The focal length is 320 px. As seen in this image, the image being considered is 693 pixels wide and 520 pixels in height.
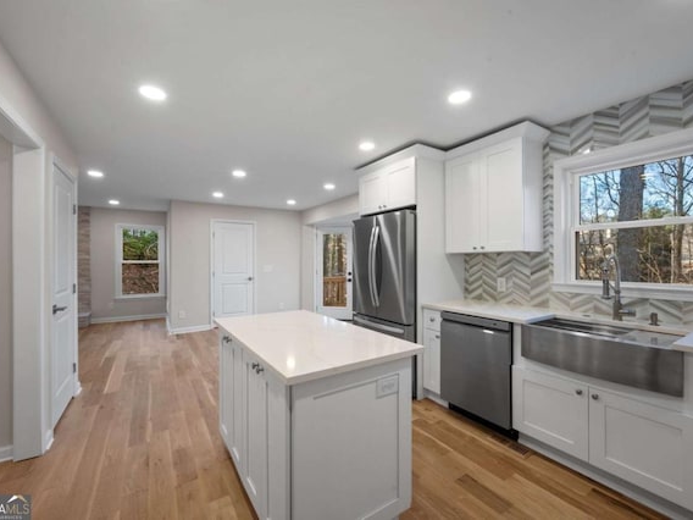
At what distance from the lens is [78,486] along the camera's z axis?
183 cm

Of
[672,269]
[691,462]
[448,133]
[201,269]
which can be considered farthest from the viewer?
[201,269]

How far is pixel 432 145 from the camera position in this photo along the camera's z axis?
303 centimetres

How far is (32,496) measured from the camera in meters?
1.75

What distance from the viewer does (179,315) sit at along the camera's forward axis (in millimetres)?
5635

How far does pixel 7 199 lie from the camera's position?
2027 millimetres

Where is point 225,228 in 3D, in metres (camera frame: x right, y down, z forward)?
(-2.38, -0.62, 6.17)

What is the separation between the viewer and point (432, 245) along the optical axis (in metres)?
3.06

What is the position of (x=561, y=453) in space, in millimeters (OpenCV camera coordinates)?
(1406, 1260, 2063)

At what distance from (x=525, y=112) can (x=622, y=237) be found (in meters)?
1.19

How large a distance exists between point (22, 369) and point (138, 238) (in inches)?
219

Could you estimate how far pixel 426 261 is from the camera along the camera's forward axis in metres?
3.00

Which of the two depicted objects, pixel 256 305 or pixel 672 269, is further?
pixel 256 305

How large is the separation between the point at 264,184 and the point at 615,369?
427 cm

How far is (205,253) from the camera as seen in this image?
19.5ft

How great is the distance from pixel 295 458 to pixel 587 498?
1718mm

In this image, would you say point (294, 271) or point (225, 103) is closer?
point (225, 103)

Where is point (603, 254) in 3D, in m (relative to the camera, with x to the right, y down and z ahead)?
(2.01, -0.04, 2.47)

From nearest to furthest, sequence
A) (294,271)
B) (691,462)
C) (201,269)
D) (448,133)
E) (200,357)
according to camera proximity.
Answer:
(691,462)
(448,133)
(200,357)
(201,269)
(294,271)

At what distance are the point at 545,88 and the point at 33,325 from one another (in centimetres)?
367

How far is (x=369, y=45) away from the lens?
1.64 metres

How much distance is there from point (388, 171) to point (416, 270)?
3.56 feet

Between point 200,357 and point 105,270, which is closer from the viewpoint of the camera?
point 200,357
